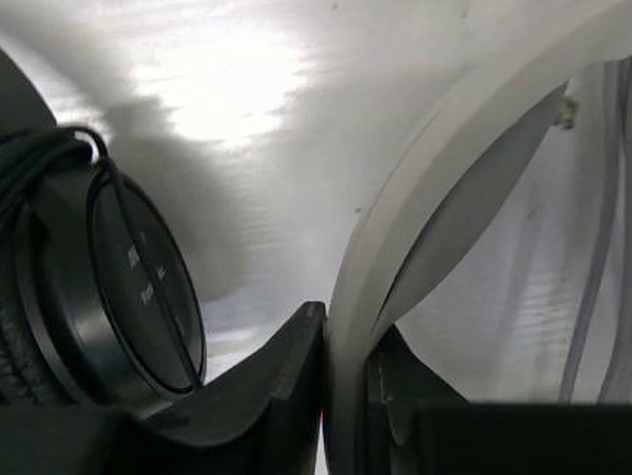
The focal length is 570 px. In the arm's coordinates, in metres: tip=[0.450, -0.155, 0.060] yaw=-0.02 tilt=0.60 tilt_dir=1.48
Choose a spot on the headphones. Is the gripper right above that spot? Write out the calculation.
Headphones: pixel (68, 262)
Going straight down, the gripper lands at: (342, 317)
Error right in the image ≈ -0.060 m
Error up in the image ≈ 0.021 m
Image right, in the arm's axes = (cos(yaw), sin(yaw)) = (cos(-0.02), sin(-0.02)) = (1.000, -0.020)
Image up, in the arm's axes = (-sin(yaw), cos(yaw)) = (0.020, 1.000)
Move = error right · image right + error up · image up = -0.060 · (1.000, -0.020) + 0.021 · (0.020, 1.000) = (-0.060, 0.022) m
New position = tip + move = (0.450, -0.155) + (-0.060, 0.022) = (0.390, -0.133) m
Distance to move = √((-0.060)² + 0.022²) = 0.064 m
Lined up (within 0.02 m)? 0.064 ≥ 0.02, so no
